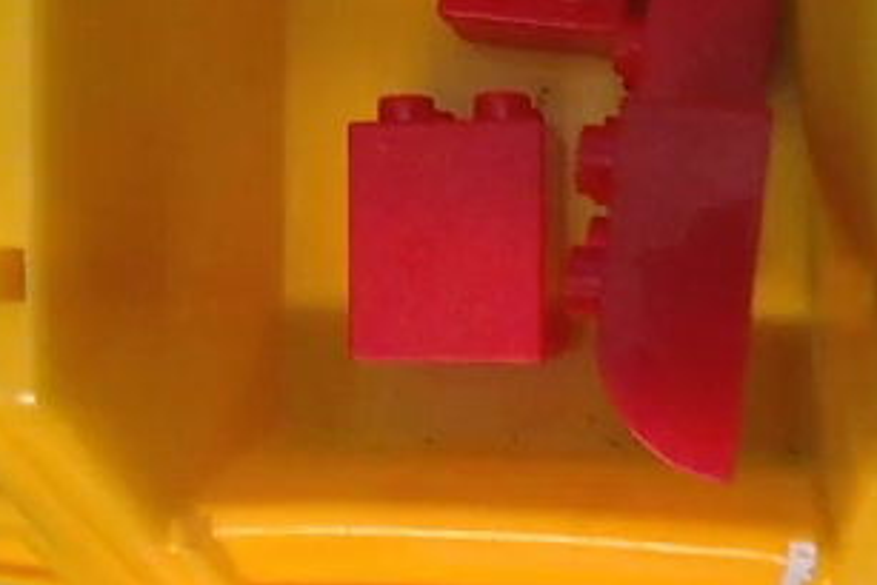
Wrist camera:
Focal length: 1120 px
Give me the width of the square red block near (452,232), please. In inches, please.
1.3

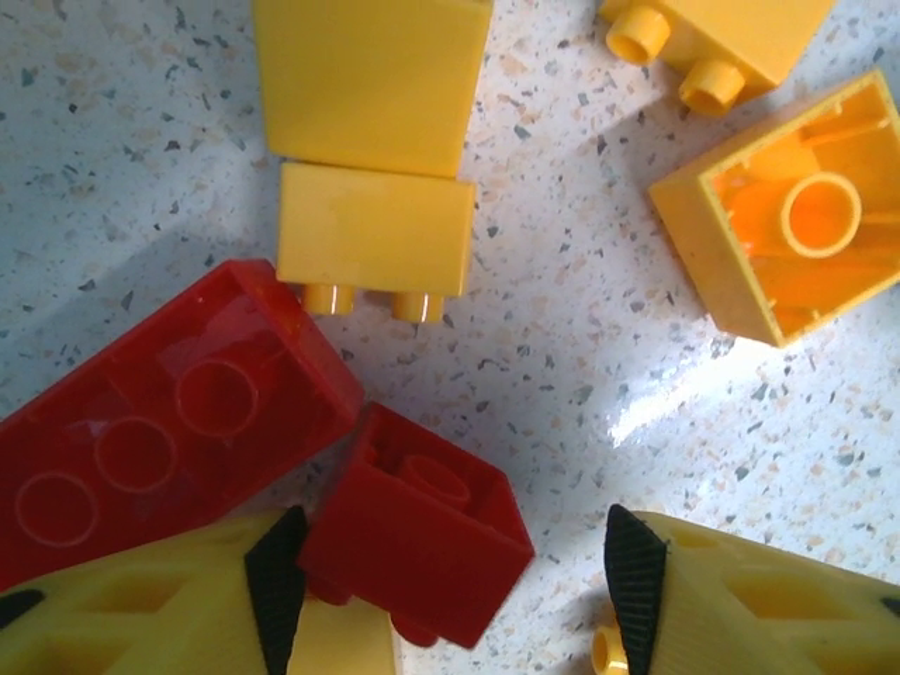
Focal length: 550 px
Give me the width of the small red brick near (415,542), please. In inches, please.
1.3

